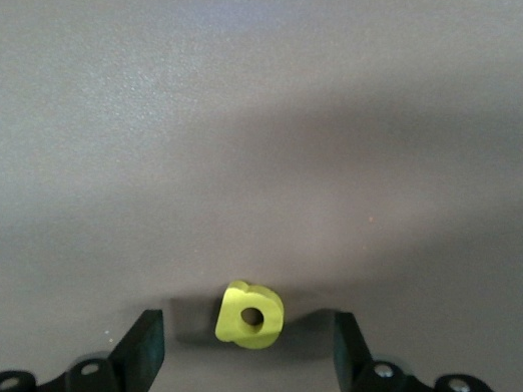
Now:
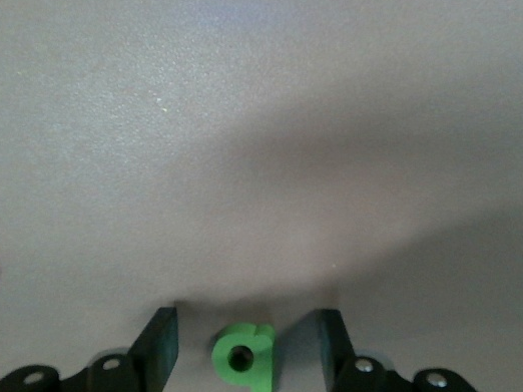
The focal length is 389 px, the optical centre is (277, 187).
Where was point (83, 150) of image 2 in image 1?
[37, 356]
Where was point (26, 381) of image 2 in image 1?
on the gripper
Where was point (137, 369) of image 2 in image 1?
on the gripper
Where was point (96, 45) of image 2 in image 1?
[57, 278]
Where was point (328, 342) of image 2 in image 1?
on the gripper
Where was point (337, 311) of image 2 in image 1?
on the gripper
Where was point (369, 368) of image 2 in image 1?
on the gripper
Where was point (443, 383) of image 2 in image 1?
on the gripper
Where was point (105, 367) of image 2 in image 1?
on the gripper
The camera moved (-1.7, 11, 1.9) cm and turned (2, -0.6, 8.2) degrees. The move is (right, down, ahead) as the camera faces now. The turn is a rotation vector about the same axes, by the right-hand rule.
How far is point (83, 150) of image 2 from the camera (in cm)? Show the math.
Match in image 1: (37, 356)
Lens distortion: small
With the camera's turn undone = (37, 356) rotated by (-2, 0.6, -8.2) degrees = (66, 404)
Shift in y = 404 - 150 = 254 px
Pixels from centre = 404 - 187 = 217 px
Depth = (focal length * move down - pixels from centre * move ahead) / shift = (389 * 11 - 217 * 1.9) / 254 = (4279 - 412.3) / 254 = 3866.7 / 254 = 15.2 cm
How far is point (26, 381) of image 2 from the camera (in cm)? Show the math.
Match in image 1: it moves with the camera, so can't triangulate
Depth by eye ~ 10.3 cm
